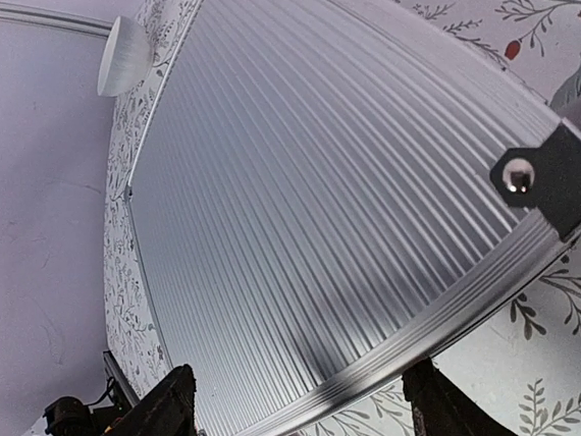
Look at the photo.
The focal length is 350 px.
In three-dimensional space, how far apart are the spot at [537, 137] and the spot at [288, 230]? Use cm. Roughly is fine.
approximately 10 cm

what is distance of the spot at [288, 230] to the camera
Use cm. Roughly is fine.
approximately 14 cm

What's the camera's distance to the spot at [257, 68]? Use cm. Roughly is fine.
approximately 17 cm

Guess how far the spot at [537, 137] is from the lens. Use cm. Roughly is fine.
approximately 8 cm

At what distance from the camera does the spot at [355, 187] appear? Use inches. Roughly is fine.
approximately 5 in

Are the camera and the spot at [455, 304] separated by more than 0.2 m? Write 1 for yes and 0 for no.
0

